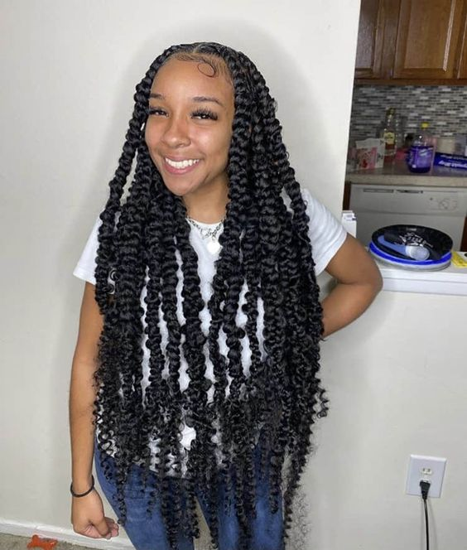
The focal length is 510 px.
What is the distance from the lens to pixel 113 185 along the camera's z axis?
82cm

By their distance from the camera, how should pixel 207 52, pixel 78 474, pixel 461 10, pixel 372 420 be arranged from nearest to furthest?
pixel 207 52 < pixel 78 474 < pixel 372 420 < pixel 461 10

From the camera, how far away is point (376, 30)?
2.56 meters

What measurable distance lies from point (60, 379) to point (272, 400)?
62 cm

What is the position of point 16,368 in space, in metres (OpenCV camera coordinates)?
(-0.54, 0.23, 1.26)

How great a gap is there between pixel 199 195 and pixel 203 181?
2.5 inches

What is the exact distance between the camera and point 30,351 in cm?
124

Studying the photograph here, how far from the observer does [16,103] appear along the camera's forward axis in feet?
3.28

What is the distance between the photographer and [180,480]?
3.03 feet

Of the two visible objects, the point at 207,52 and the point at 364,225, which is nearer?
the point at 207,52

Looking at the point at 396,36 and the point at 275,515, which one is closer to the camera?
the point at 275,515

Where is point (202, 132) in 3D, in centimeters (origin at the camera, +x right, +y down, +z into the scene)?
(-4, -20, 72)

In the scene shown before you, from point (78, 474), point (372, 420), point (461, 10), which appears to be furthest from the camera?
point (461, 10)

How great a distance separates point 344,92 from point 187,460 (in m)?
0.72

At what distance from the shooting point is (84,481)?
946mm

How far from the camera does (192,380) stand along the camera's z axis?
2.76 feet

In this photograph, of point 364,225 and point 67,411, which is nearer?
point 67,411

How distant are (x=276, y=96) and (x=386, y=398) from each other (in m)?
0.70

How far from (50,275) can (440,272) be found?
84 cm

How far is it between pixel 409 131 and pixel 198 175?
2498 millimetres

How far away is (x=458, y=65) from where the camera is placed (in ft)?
8.34

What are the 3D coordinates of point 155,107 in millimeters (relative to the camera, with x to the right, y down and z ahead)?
(-114, -245, 741)

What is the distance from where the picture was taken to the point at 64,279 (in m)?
1.15
